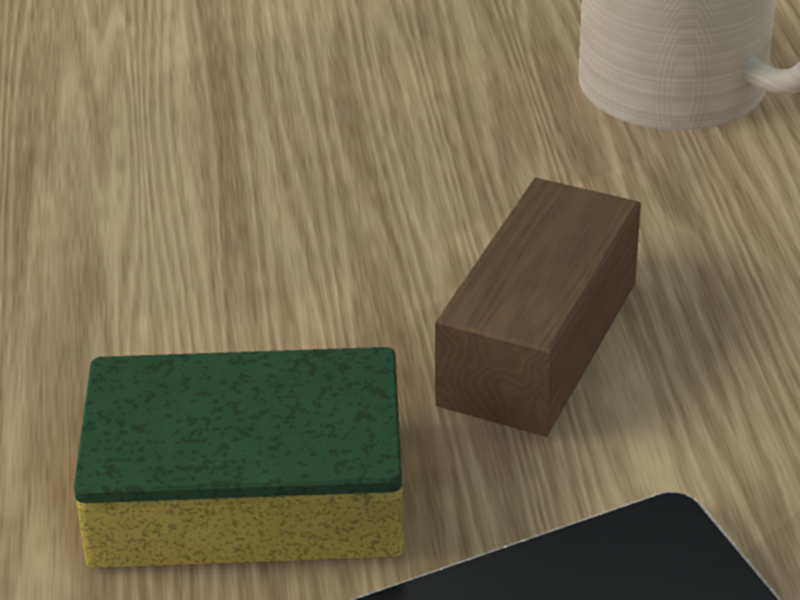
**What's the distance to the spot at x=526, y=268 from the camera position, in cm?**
67.3 cm

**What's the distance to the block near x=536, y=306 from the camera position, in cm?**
65.7 cm

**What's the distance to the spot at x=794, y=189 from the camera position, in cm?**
77.4 cm

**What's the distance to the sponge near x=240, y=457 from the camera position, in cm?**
60.7 cm

